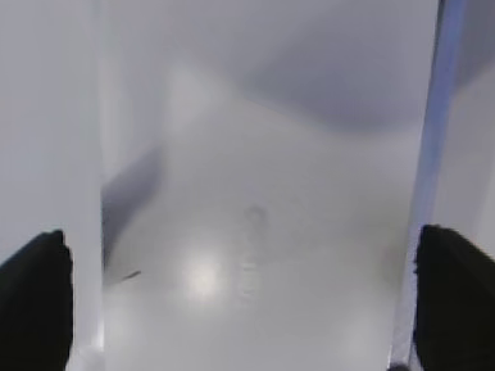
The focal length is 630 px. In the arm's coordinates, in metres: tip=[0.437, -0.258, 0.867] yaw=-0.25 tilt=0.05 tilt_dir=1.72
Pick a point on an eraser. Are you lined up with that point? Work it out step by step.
Eraser: pixel (263, 173)
Where the gripper would land: (240, 247)
Gap right in the picture: about 0.005 m
Gap up in the picture: about 0.016 m
Picture right, in the arm's axes = (cos(yaw), sin(yaw)) = (cos(-0.25), sin(-0.25)) = (0.969, -0.247)
Picture up, in the arm's axes = (-sin(yaw), cos(yaw)) = (0.247, 0.969)
Move = gap right * picture right + gap up * picture up = 0.005 * (0.969, -0.247) + 0.016 * (0.247, 0.969) = (0.009, 0.014) m
New position = tip + move = (0.437, -0.258) + (0.009, 0.014) = (0.446, -0.244) m
Distance to move = sqrt(0.009^2 + 0.014^2) = 0.017 m
Lined up (within 0.02 m)? 0.017 < 0.02, so yes
